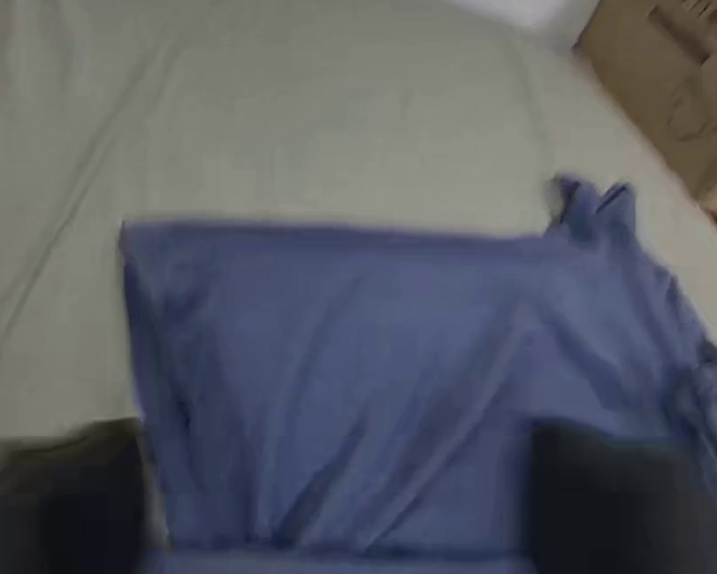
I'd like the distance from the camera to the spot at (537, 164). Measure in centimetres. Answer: Maybe 62.8 cm.
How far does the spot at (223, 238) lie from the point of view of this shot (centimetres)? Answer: About 34.8 cm from the camera.
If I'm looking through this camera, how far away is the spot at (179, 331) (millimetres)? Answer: Looks like 300 mm.
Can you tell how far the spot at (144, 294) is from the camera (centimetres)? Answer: The depth is 31.5 cm.
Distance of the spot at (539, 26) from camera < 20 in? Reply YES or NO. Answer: NO
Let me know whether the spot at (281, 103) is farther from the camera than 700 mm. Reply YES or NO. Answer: NO
